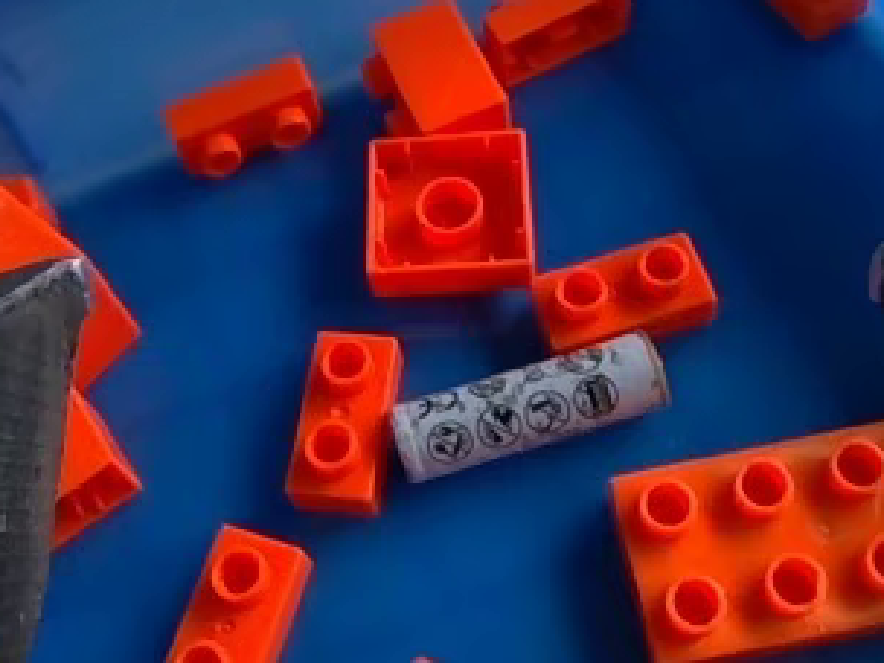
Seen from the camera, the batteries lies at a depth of 19 cm.
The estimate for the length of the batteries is 5 cm.
